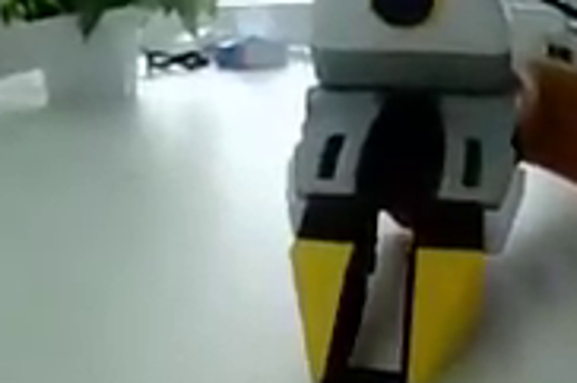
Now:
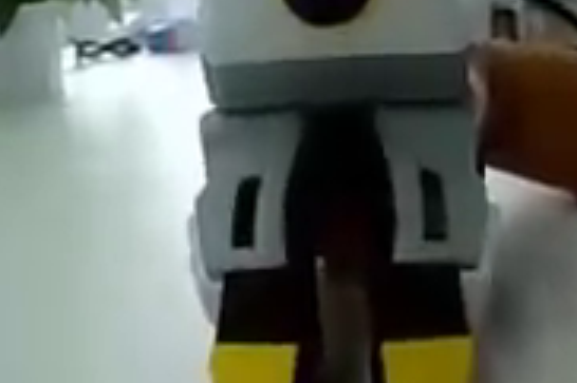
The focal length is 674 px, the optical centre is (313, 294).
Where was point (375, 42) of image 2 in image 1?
[439, 42]
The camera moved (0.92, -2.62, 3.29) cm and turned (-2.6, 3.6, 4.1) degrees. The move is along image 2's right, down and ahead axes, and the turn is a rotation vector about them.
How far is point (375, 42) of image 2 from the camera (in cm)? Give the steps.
In image 1: (439, 42)
Lens distortion: too large to triangulate
Depth by eye ≈ 16.4 cm
